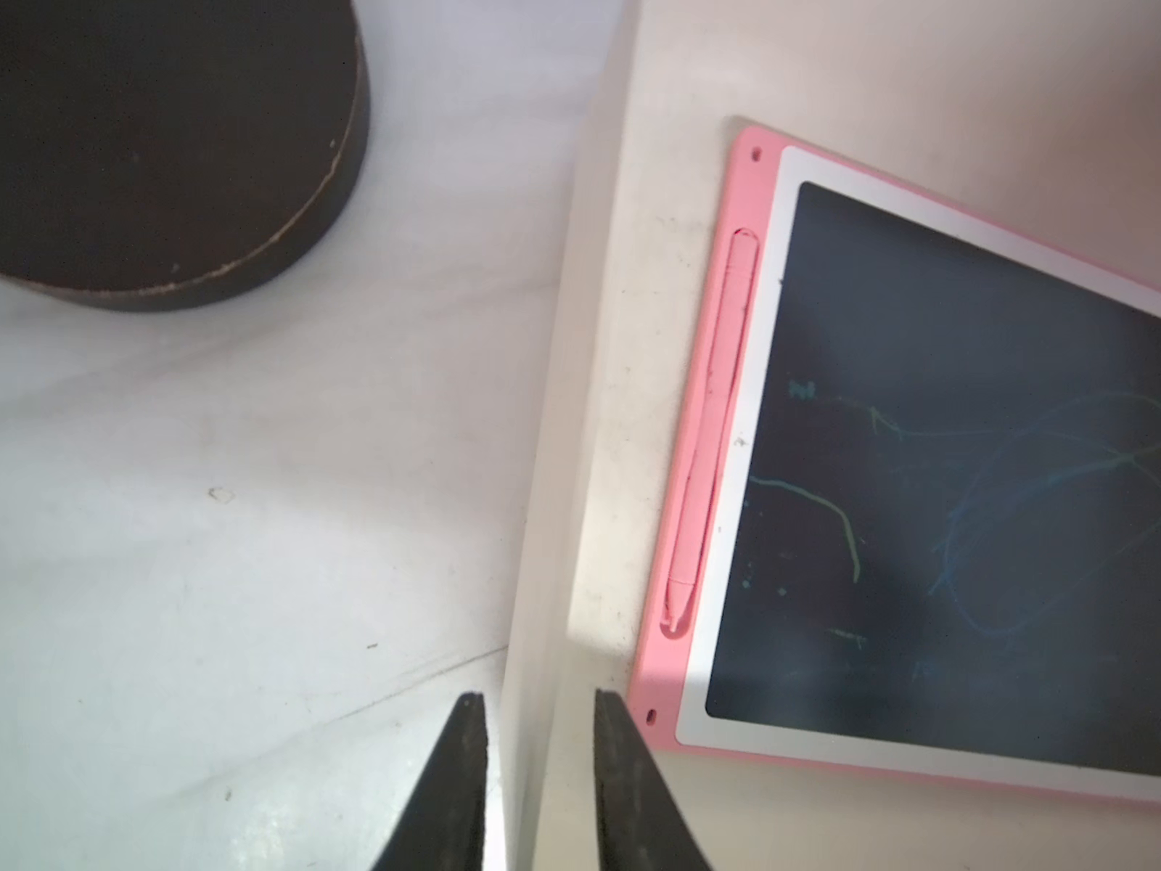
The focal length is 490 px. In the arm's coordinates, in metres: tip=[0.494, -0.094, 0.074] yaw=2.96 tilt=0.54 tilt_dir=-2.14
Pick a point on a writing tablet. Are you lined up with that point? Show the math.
Writing tablet: pixel (928, 573)
Spot straight below the gripper: (486, 618)
Gap right in the image ≈ 0.139 m
Gap up in the image ≈ 0.011 m
Image right, in the arm's axes = (cos(yaw), sin(yaw)) = (cos(2.96), sin(2.96)) = (-0.984, 0.181)
Image up, in the arm's axes = (-sin(yaw), cos(yaw)) = (-0.181, -0.984)
Move = gap right * image right + gap up * image up = 0.139 * (-0.984, 0.181) + 0.011 * (-0.181, -0.984) = (-0.139, 0.014) m
New position = tip + move = (0.494, -0.094) + (-0.139, 0.014) = (0.355, -0.080) m
Length of the move = sqrt((-0.139)^2 + 0.014^2) = 0.140 m
Lined up (within 0.02 m)? 0.140 >= 0.02, so no
